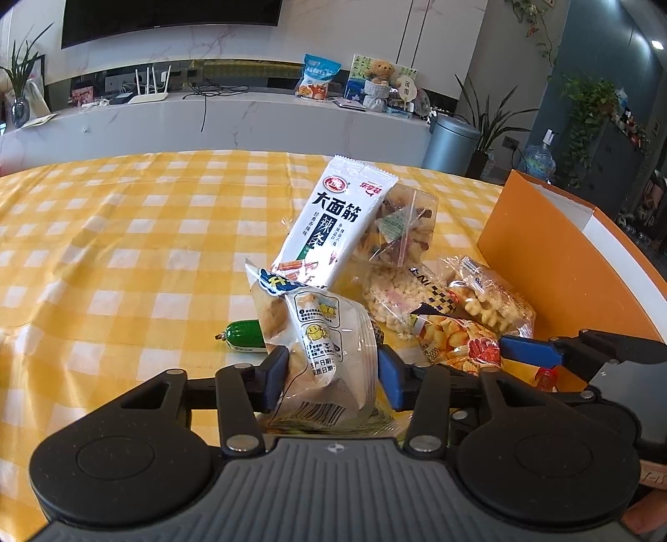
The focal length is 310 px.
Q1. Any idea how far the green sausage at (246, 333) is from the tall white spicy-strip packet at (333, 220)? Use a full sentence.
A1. The distance from the green sausage at (246, 333) to the tall white spicy-strip packet at (333, 220) is 106 mm.

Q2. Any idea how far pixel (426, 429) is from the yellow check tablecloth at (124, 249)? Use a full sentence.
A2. The distance from pixel (426, 429) to the yellow check tablecloth at (124, 249) is 310 mm.

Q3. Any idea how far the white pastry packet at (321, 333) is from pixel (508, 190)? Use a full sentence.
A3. The distance from the white pastry packet at (321, 333) to pixel (508, 190) is 318 mm.

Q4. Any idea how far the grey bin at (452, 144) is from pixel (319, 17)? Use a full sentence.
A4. The distance from the grey bin at (452, 144) to pixel (319, 17) is 983 mm.

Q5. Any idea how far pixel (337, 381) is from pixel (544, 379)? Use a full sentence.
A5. The distance from pixel (337, 381) to pixel (544, 379) is 206 mm.

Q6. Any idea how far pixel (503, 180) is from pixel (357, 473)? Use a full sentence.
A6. The distance from pixel (503, 180) to pixel (357, 473) is 2573 mm.

